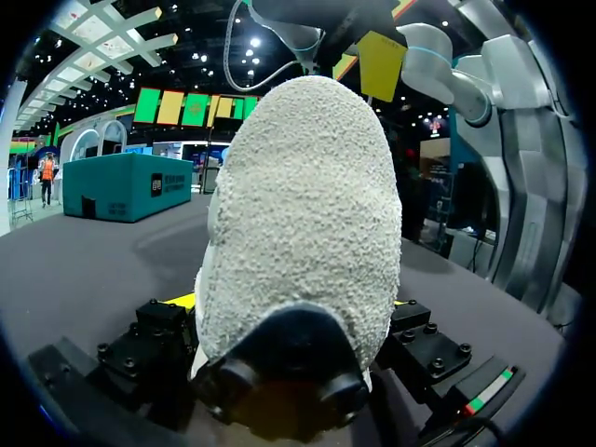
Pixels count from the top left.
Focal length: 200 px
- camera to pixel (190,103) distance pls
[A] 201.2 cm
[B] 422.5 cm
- B
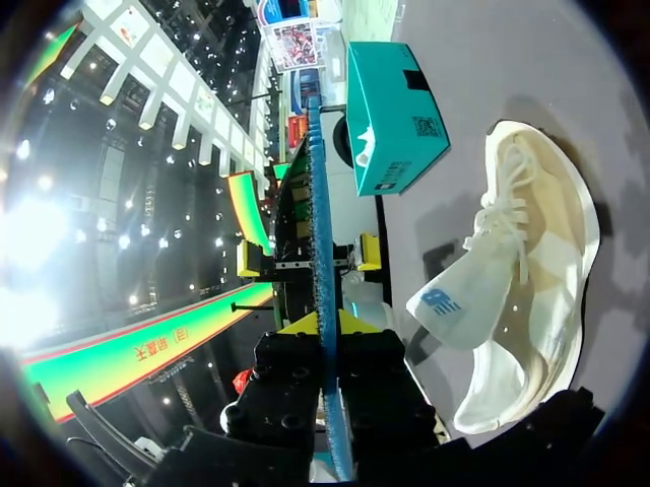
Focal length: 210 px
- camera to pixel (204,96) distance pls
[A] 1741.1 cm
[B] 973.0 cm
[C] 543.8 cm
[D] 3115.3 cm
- C
